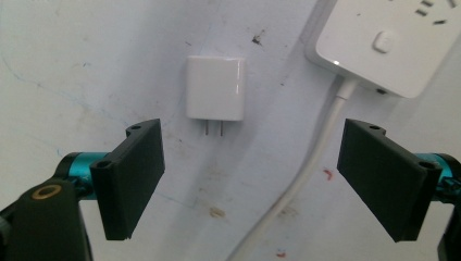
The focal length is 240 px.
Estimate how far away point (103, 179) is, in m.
0.069
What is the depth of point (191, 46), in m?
0.202
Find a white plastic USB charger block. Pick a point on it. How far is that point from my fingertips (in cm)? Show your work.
Where the fingertips would meet: at (251, 134), depth ≈ 11.2 cm
White plastic USB charger block: at (215, 73), depth ≈ 17.8 cm
Ahead = object depth - fingertip depth = 17.8 - 11.2 = 6.6 cm
Right of the fingertips ≈ -2.1 cm
Down from the fingertips ≈ -4.5 cm
Total distance = √(ahead² + right² + down²) = √(6.6² + (-2.1)² + (-4.5)²) = 8.3 cm
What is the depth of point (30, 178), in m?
0.238
